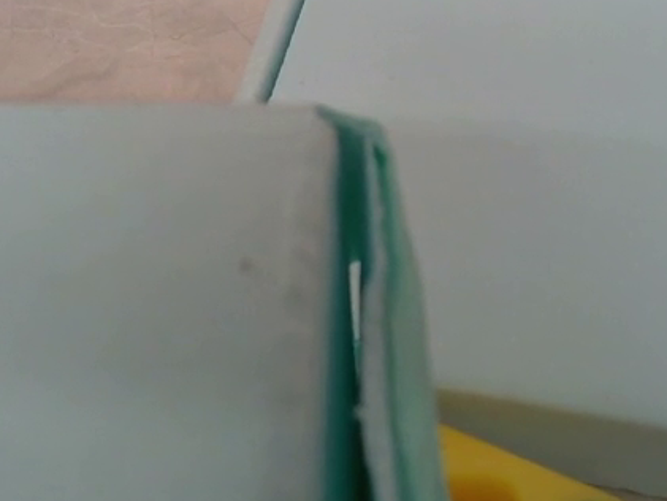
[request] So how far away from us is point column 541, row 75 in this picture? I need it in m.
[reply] Around 0.108 meters.
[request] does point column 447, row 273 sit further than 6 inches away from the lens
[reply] Nope
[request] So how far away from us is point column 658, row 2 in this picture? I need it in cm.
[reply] 11.3 centimeters.
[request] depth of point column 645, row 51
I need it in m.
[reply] Depth: 0.108 meters.
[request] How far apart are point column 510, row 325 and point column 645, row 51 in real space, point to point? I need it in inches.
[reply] Looks like 2.3 inches.
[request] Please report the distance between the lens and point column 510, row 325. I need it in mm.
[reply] About 89 millimeters.
